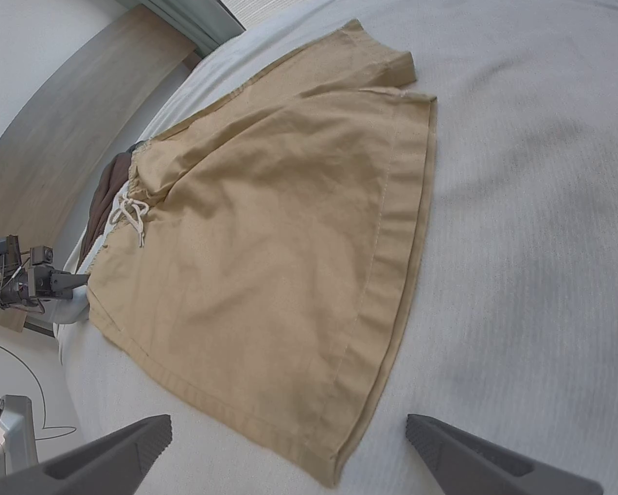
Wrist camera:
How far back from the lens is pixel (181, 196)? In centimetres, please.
It's roughly 28.0 cm from the lens.

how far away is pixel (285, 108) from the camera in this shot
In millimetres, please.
Its depth is about 196 mm.

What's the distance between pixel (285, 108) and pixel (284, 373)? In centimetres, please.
About 19.3 cm apart.

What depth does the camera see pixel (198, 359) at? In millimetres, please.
Close to 156 mm.

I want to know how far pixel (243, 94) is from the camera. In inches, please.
It's about 15.1 in away.

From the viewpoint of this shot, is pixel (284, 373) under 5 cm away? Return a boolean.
False

